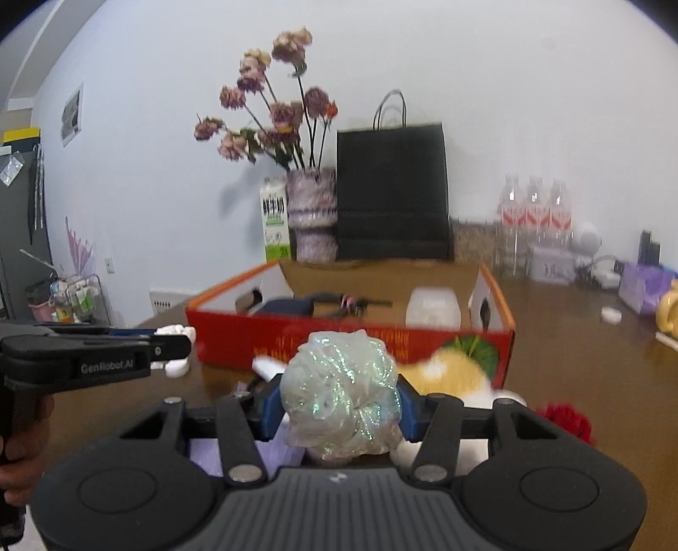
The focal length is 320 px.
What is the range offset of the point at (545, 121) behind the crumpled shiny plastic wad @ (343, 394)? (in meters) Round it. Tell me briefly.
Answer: Roughly 0.43 metres.
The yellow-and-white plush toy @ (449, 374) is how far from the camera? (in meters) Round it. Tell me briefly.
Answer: 0.21 metres.
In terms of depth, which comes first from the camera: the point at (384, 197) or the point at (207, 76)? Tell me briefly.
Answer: Looks like the point at (384, 197).
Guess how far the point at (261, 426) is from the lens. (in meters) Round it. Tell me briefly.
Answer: Depth: 0.09 metres.
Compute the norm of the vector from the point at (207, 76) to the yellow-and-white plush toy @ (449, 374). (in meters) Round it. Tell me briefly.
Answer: The distance is about 1.18 metres.
